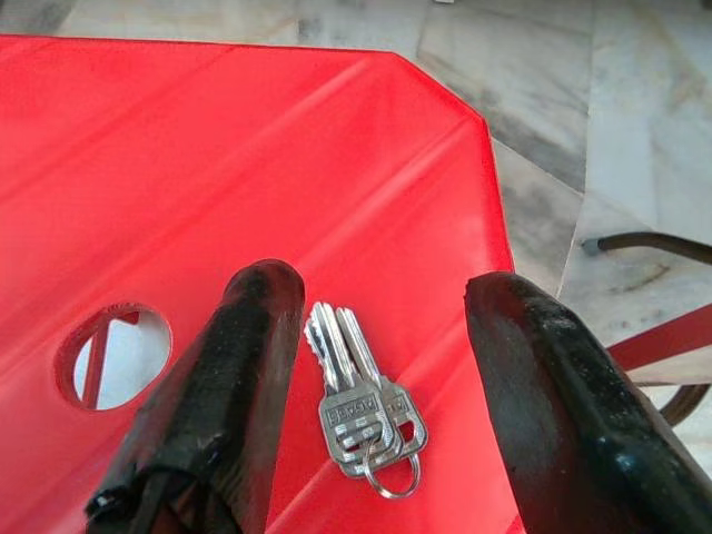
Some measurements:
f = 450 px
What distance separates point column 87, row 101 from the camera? 0.172 m
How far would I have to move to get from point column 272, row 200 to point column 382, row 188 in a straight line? 0.041 m
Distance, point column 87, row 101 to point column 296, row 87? 0.080 m
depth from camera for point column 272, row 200 0.162 m
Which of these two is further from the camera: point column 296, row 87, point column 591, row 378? point column 296, row 87
